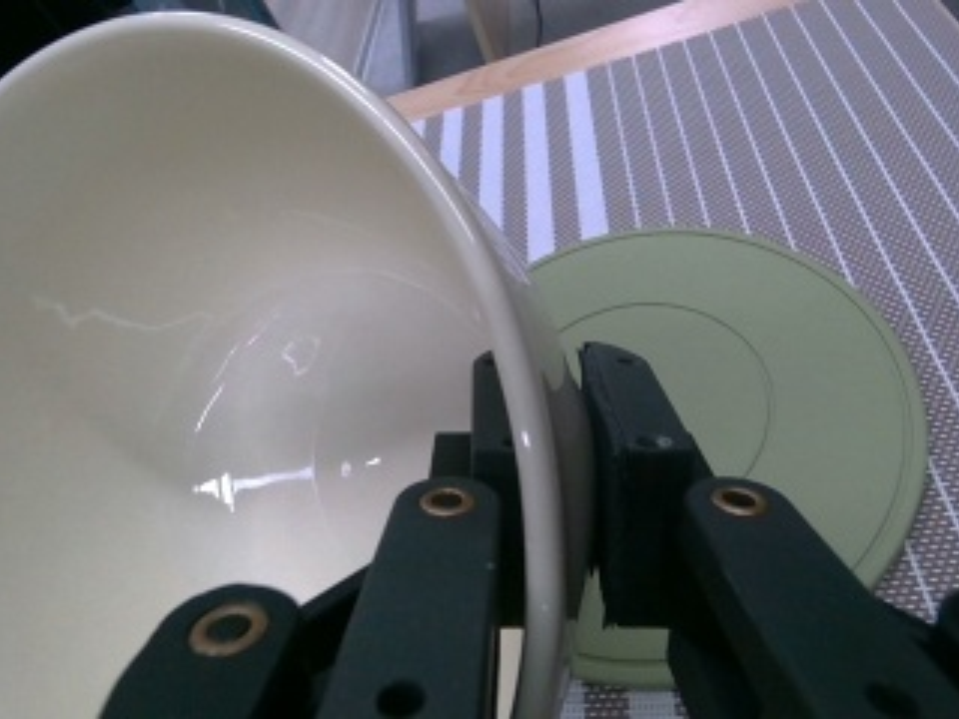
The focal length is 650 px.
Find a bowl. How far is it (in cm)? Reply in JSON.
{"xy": [169, 375], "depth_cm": 18.1}
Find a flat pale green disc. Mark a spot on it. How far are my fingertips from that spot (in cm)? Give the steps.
Where the fingertips would meet: pixel (553, 397), depth ≈ 11.2 cm
Flat pale green disc: pixel (768, 390), depth ≈ 19.6 cm
Ahead = object depth - fingertip depth = 19.6 - 11.2 = 8.4 cm
Right of the fingertips ≈ 7.2 cm
Down from the fingertips ≈ 0.3 cm
Total distance = √(ahead² + right² + down²) = √(8.4² + 7.2² + 0.3²) = 11.1 cm
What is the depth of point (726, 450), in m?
0.19
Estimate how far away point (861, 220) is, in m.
0.23
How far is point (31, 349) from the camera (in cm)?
16.9
